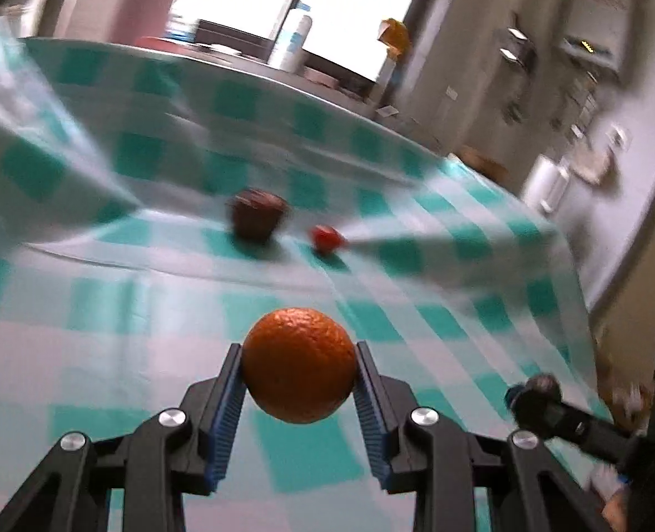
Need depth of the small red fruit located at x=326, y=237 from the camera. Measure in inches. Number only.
15.8
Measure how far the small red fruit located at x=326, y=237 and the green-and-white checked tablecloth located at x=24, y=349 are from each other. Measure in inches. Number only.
12.8
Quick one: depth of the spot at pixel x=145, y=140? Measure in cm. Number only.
33.7
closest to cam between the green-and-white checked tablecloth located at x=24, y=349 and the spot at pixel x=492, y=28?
green-and-white checked tablecloth located at x=24, y=349
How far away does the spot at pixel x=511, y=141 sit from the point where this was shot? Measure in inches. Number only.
49.4
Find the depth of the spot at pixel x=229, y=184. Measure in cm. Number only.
39.5
